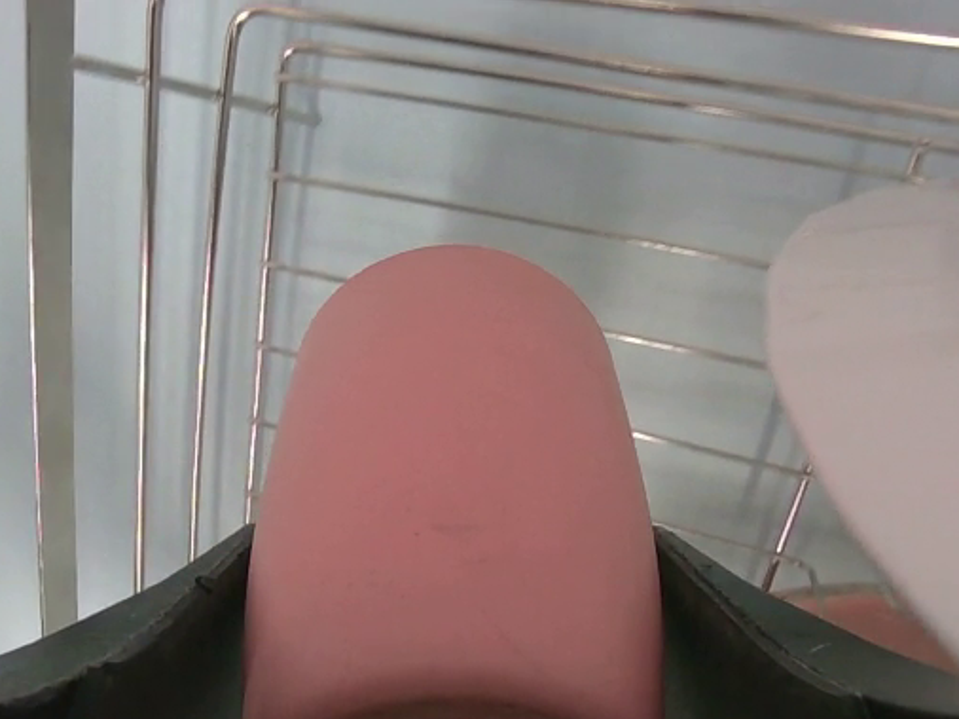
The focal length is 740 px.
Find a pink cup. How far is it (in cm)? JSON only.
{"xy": [455, 718], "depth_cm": 8.6}
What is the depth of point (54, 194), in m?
0.298
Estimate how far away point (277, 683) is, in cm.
9.1
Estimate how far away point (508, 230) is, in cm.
26.1
